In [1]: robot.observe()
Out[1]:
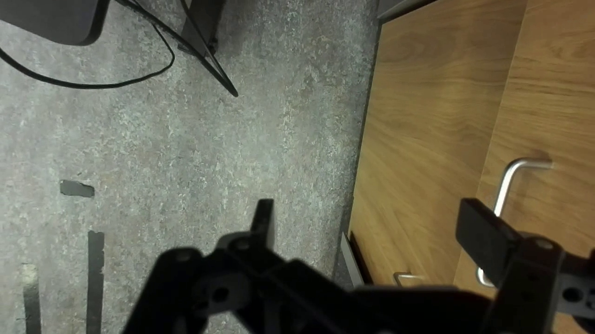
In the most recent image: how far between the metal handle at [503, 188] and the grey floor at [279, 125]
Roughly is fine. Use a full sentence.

A straight line from the metal handle at [503, 188] to the grey floor at [279, 125] would be 81 cm long.

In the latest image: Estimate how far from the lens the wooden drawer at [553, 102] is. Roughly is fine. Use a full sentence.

The estimated depth of the wooden drawer at [553, 102] from the camera is 26 cm.

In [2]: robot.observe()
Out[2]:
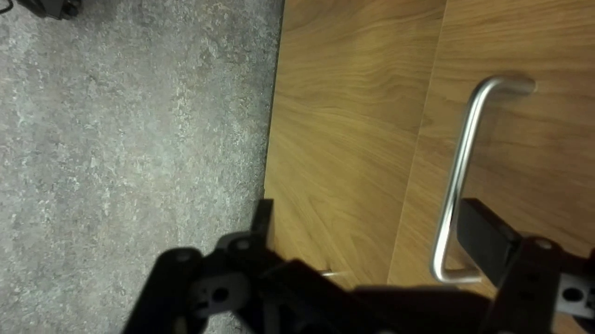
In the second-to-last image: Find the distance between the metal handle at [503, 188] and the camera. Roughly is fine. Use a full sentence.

Looking through the camera, the metal handle at [503, 188] is about 27 cm away.

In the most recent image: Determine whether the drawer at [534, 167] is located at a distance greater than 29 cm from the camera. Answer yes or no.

No.

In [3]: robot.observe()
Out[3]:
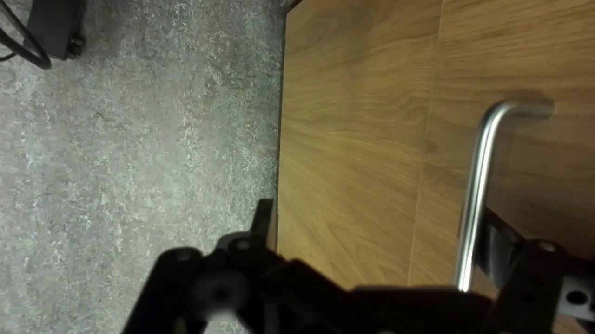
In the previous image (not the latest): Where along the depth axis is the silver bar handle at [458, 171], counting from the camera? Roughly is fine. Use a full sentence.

Measured from the camera, the silver bar handle at [458, 171] is 18 cm away.

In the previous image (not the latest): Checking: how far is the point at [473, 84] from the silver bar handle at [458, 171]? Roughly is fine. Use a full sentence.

The real-world distance between the point at [473, 84] and the silver bar handle at [458, 171] is approximately 6 cm.

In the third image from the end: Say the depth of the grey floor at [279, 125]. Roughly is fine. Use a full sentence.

Relative to the camera, the grey floor at [279, 125] sits at a depth of 104 cm.

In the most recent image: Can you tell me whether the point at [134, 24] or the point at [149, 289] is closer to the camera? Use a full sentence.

Comparing the point at [134, 24] and the point at [149, 289], the smaller distance from the camera belongs to the point at [149, 289].

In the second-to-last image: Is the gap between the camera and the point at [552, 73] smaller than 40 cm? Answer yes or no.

Yes.

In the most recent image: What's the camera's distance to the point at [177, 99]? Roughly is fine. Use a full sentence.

The photo places the point at [177, 99] at a depth of 84 cm.

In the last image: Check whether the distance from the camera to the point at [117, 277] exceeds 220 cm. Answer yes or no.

No.

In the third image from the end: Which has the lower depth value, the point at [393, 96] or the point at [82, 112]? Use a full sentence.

The point at [393, 96] and the point at [82, 112] differ in depth, and the closer of them is the point at [393, 96].

